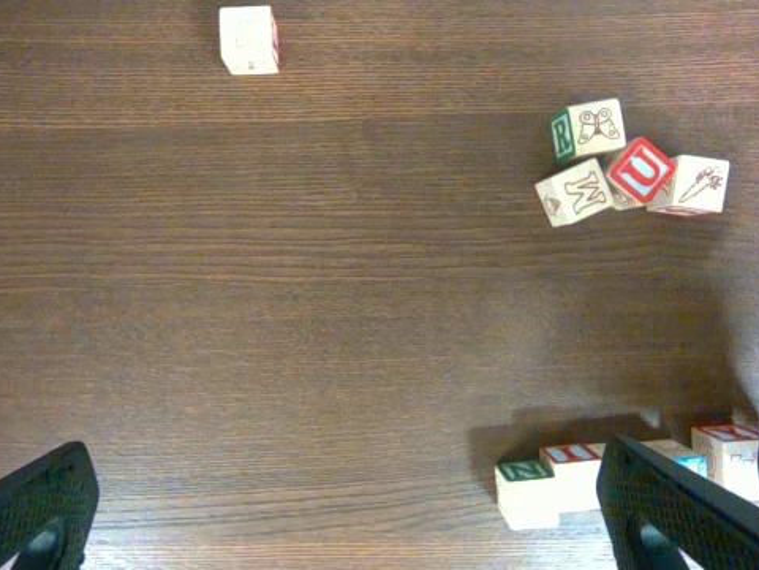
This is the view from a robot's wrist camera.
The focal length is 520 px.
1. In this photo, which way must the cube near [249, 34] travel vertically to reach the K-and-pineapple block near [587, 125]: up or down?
Down
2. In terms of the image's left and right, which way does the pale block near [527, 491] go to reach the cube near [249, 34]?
Left
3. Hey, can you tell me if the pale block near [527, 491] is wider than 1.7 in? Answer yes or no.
No
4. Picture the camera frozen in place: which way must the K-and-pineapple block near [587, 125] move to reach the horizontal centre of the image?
Left
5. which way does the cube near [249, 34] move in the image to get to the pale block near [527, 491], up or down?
Down
